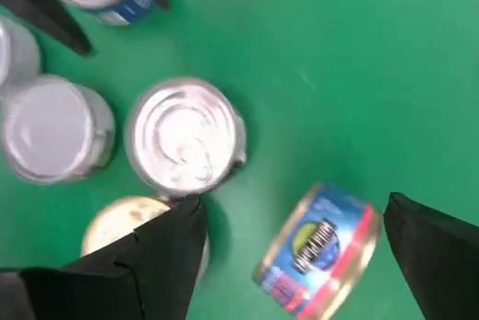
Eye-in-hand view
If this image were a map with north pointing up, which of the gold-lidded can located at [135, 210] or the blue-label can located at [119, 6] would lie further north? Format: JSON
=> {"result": "the blue-label can"}
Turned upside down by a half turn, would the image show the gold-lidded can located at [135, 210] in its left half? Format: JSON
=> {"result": "no"}
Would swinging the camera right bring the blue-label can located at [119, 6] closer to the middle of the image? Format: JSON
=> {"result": "no"}
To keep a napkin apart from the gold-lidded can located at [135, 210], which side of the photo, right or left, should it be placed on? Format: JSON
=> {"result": "right"}
